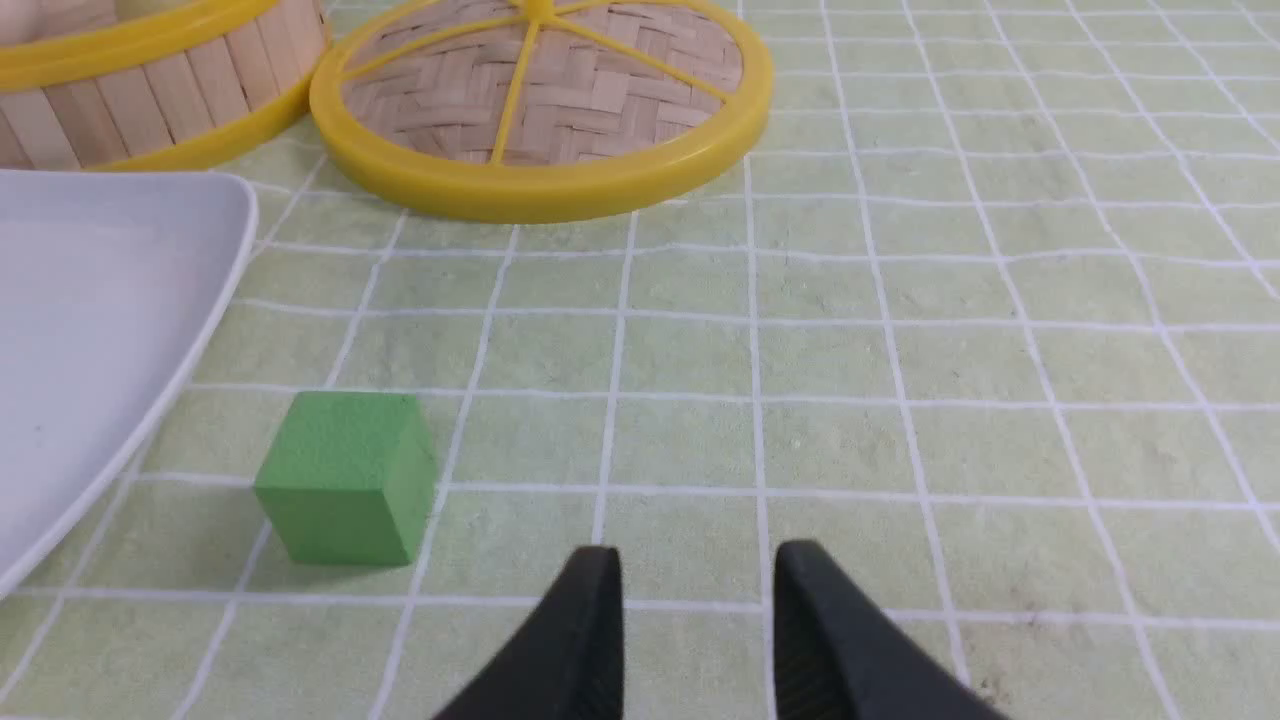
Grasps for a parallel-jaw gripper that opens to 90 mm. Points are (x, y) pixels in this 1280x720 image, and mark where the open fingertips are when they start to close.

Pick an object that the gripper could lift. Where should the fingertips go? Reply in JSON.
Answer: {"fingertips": [[200, 561], [505, 497]]}

